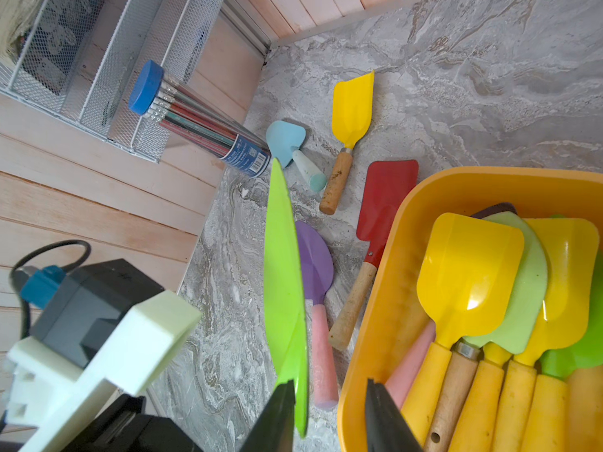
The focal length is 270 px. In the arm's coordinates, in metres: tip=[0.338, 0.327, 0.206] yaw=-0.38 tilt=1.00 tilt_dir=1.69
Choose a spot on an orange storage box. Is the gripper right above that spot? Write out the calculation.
Orange storage box: at (549, 173)
Spot straight below the gripper: (454, 375)
Error right in the picture ~ 0.086 m
Error up in the picture ~ 0.118 m
Picture right, in the arm's axes = (cos(yaw), sin(yaw)) = (cos(-0.38), sin(-0.38)) = (0.929, -0.371)
Picture up, in the arm's axes = (-sin(yaw), cos(yaw)) = (0.371, 0.929)
Move = error right * picture right + error up * picture up = 0.086 * (0.929, -0.371) + 0.118 * (0.371, 0.929) = (0.124, 0.078) m
Goal = tip + move = (0.338, 0.327) + (0.124, 0.078) = (0.462, 0.405) m
Distance to move = sqrt(0.124**2 + 0.078**2) = 0.146 m
Lined up (within 0.02 m)? 0.146 >= 0.02, so no
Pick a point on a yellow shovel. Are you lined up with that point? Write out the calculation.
Yellow shovel: at (352, 105)
Spot straight below the gripper: (454, 375)
Error right in the picture ~ -0.091 m
Error up in the picture ~ 0.314 m
Picture right, in the arm's axes = (cos(yaw), sin(yaw)) = (cos(-0.38), sin(-0.38)) = (0.929, -0.371)
Picture up, in the arm's axes = (-sin(yaw), cos(yaw)) = (0.371, 0.929)
Move = error right * picture right + error up * picture up = -0.091 * (0.929, -0.371) + 0.314 * (0.371, 0.929) = (0.032, 0.325) m
Goal = tip + move = (0.338, 0.327) + (0.032, 0.325) = (0.370, 0.652) m
Distance to move = sqrt(0.032**2 + 0.325**2) = 0.327 m
Lined up (within 0.02 m)? 0.327 >= 0.02, so no
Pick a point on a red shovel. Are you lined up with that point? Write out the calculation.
Red shovel: at (388, 200)
Spot straight below the gripper: (454, 375)
Error right in the picture ~ -0.051 m
Error up in the picture ~ 0.167 m
Picture right, in the arm's axes = (cos(yaw), sin(yaw)) = (cos(-0.38), sin(-0.38)) = (0.929, -0.371)
Picture up, in the arm's axes = (-sin(yaw), cos(yaw)) = (0.371, 0.929)
Move = error right * picture right + error up * picture up = -0.051 * (0.929, -0.371) + 0.167 * (0.371, 0.929) = (0.015, 0.174) m
Goal = tip + move = (0.338, 0.327) + (0.015, 0.174) = (0.353, 0.501) m
Distance to move = sqrt(0.015**2 + 0.174**2) = 0.175 m
Lined up (within 0.02 m)? 0.175 >= 0.02, so no
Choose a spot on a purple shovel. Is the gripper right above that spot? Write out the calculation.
Purple shovel: at (317, 263)
Spot straight below the gripper: (454, 375)
Error right in the picture ~ -0.161 m
Error up in the picture ~ 0.119 m
Picture right, in the arm's axes = (cos(yaw), sin(yaw)) = (cos(-0.38), sin(-0.38)) = (0.929, -0.371)
Picture up, in the arm's axes = (-sin(yaw), cos(yaw)) = (0.371, 0.929)
Move = error right * picture right + error up * picture up = -0.161 * (0.929, -0.371) + 0.119 * (0.371, 0.929) = (-0.105, 0.170) m
Goal = tip + move = (0.338, 0.327) + (-0.105, 0.170) = (0.233, 0.497) m
Distance to move = sqrt((-0.105)**2 + 0.170**2) = 0.200 m
Lined up (within 0.02 m)? 0.200 >= 0.02, so no
